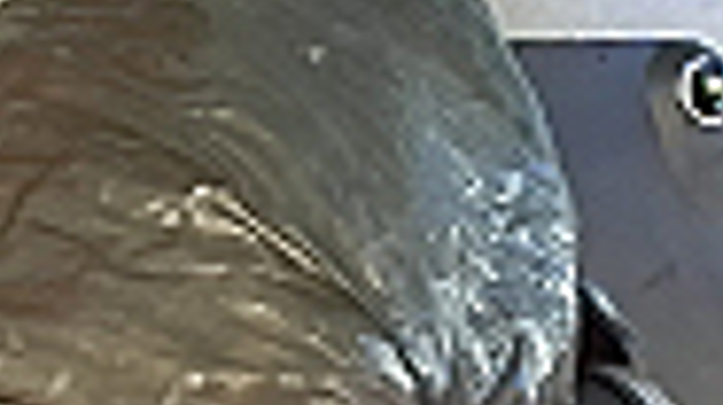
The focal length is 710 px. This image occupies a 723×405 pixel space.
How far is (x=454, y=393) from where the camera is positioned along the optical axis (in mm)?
137

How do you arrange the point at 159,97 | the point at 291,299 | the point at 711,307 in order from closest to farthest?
1. the point at 291,299
2. the point at 159,97
3. the point at 711,307

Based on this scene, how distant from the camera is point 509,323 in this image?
0.514 ft

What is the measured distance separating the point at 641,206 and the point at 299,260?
467mm

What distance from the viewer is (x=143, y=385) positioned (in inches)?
4.76

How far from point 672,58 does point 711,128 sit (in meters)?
0.07

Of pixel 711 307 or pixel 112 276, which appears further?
pixel 711 307

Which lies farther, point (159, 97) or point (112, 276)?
point (159, 97)

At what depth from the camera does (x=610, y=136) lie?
555 millimetres

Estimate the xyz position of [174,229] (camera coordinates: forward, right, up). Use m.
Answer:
(0.135, -0.036, -0.005)

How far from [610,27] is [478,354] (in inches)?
37.67

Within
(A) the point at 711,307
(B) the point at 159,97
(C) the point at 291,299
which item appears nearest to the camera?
(C) the point at 291,299

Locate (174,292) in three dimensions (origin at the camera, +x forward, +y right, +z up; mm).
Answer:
(129, -35, -17)

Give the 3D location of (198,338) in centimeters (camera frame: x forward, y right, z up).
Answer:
(12.5, -3.0, -2.5)

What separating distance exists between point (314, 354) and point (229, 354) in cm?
1.5

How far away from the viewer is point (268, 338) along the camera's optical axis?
0.13 m

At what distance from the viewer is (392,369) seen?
12.9 cm

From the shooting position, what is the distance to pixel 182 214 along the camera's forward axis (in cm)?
13.6

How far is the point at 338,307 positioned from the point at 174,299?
0.03 metres

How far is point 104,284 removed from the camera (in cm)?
13.0

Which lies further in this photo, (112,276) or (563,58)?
(563,58)

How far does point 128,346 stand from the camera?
0.405ft
